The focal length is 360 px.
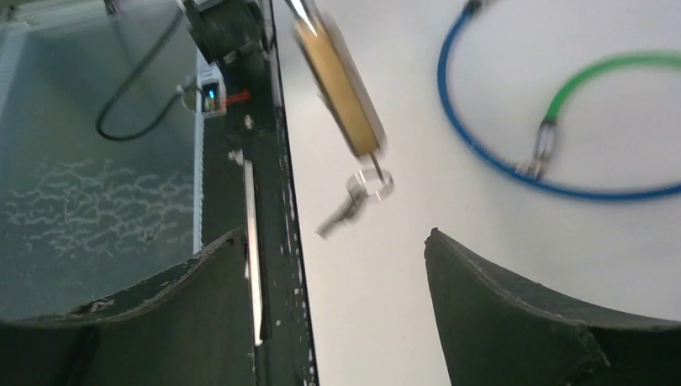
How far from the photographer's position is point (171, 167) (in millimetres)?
496

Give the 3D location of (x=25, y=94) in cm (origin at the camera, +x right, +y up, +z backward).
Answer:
(-52.7, 16.5, -60.2)

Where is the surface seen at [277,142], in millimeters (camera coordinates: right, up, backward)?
(-85, 69, -495)

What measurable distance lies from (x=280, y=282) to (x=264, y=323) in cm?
4.7

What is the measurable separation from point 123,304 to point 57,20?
0.852m

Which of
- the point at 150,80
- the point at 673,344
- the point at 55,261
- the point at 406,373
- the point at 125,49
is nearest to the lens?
the point at 673,344

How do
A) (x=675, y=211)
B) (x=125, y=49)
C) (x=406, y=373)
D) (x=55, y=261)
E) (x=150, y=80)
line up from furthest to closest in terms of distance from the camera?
1. (x=125, y=49)
2. (x=150, y=80)
3. (x=55, y=261)
4. (x=675, y=211)
5. (x=406, y=373)

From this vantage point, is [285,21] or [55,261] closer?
[55,261]

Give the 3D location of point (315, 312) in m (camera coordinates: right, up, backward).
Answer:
(-0.027, -0.130, -0.393)

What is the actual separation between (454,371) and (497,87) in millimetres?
466

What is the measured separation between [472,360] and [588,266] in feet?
1.199

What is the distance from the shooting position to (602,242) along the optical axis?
0.389m

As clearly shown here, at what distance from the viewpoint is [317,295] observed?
400mm

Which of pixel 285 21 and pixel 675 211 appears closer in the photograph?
pixel 675 211

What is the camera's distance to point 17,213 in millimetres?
494

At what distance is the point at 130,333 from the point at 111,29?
0.769m

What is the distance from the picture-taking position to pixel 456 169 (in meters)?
0.448

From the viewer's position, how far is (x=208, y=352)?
0.342 ft

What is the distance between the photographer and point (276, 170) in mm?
477

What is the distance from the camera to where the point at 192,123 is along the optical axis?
1.732 feet

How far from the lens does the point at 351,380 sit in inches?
14.14

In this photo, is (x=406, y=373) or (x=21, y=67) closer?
(x=406, y=373)

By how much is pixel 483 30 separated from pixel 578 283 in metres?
0.381
